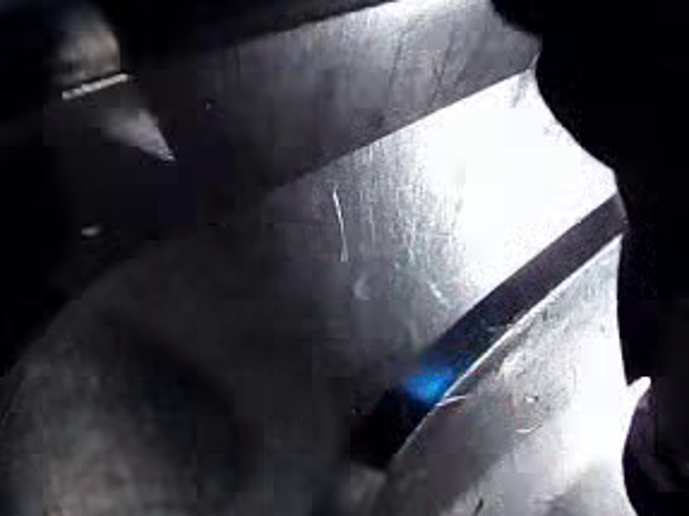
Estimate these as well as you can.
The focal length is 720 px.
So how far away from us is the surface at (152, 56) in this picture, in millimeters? 89 millimeters
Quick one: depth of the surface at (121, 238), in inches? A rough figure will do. 4 inches
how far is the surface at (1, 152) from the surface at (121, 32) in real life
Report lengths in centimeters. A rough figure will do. 2 centimeters
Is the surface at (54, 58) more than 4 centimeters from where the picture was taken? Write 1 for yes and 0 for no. 1
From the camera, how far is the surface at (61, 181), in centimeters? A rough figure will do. 9 centimeters
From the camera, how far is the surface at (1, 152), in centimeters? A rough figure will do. 9 centimeters
